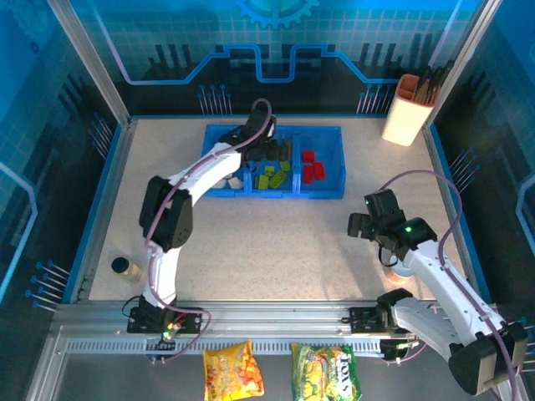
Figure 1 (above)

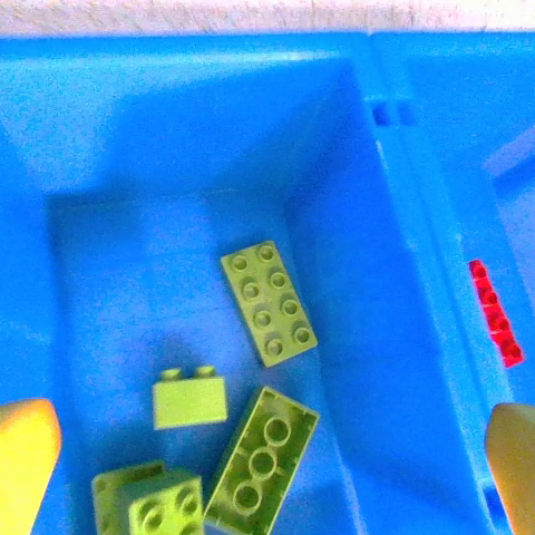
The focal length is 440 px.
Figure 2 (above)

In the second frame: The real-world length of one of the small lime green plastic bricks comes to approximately 6.3 centimeters.
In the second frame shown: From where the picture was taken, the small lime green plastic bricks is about 23.1 centimeters away.
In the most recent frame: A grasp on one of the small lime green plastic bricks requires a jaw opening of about 3.1 centimeters.
